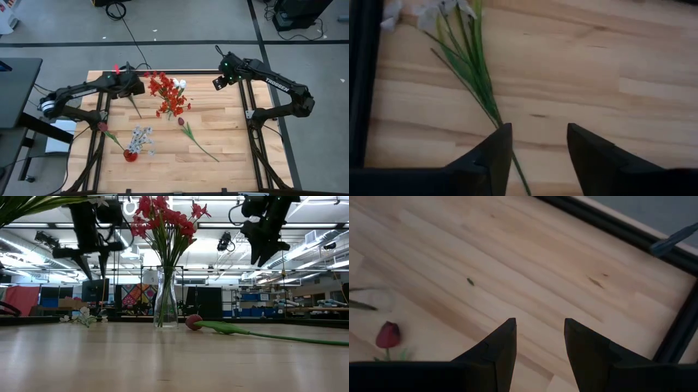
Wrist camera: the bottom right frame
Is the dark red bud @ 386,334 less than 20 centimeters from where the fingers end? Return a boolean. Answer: False
